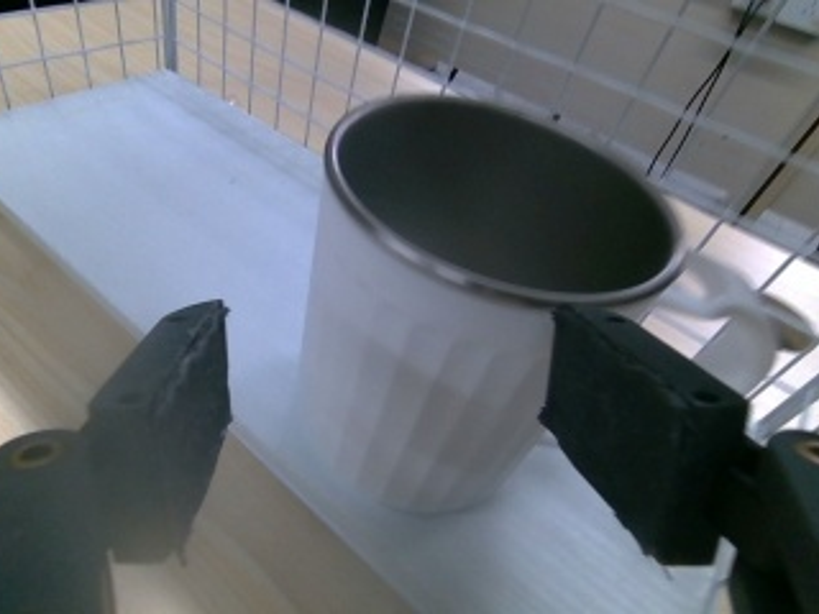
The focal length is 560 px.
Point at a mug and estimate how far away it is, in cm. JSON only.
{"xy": [490, 223], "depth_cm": 18.2}
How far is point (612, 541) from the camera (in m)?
0.181
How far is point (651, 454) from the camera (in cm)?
7.3
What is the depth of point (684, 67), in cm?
127.1
